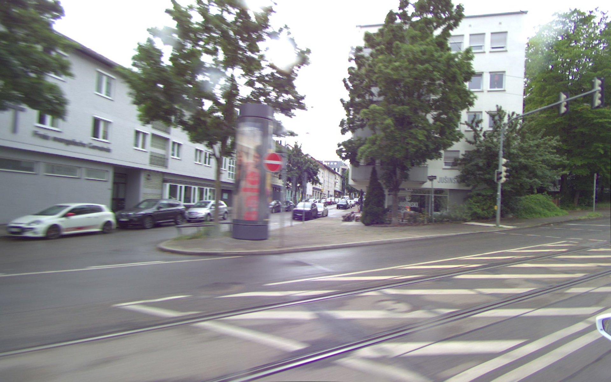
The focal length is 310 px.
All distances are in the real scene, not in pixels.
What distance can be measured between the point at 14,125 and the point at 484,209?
87.4 feet

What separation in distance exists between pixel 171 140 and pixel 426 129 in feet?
68.6

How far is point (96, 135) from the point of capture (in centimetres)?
2098

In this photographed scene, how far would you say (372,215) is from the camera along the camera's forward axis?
2110cm

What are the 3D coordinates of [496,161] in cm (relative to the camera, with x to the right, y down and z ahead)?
(1028, -164, 1705)

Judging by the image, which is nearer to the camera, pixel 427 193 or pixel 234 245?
pixel 234 245

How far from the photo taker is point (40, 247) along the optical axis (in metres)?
10.0

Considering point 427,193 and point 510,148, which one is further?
point 427,193

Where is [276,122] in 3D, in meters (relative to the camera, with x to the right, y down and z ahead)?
(-1.36, -2.93, 13.40)

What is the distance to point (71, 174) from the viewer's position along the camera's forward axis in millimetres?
18804

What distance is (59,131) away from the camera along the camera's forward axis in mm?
17496

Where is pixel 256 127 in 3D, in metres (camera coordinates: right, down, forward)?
(-1.88, -2.29, 11.42)

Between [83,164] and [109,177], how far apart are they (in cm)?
204

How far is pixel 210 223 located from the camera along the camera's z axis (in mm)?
14016

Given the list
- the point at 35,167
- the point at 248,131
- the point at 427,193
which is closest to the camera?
the point at 248,131

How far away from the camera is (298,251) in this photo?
977cm

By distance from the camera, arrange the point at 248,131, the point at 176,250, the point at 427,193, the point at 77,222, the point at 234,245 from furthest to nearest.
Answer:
the point at 427,193
the point at 77,222
the point at 248,131
the point at 234,245
the point at 176,250

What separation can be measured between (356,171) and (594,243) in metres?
13.9

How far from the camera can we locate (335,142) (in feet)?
68.2

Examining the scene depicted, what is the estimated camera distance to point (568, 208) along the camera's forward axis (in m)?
29.0

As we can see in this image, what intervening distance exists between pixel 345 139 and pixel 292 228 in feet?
25.4

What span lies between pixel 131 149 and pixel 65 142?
4770 mm

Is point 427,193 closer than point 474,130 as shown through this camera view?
No
